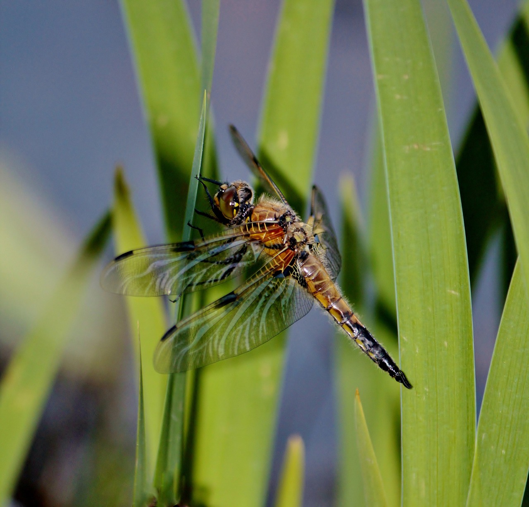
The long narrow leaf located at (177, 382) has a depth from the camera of seven centimetres.
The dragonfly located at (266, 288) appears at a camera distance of nine centimetres.
